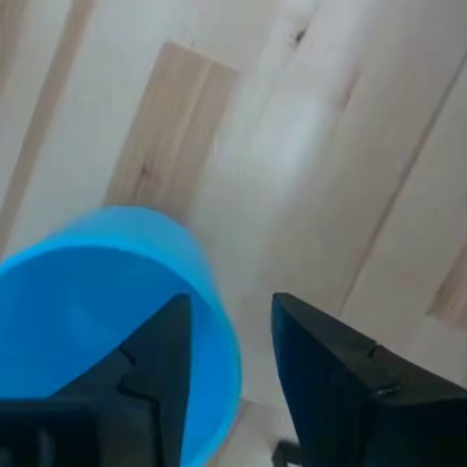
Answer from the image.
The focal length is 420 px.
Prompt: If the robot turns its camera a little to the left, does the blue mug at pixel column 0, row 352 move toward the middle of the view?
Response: yes

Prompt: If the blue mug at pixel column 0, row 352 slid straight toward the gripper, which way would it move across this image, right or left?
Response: right

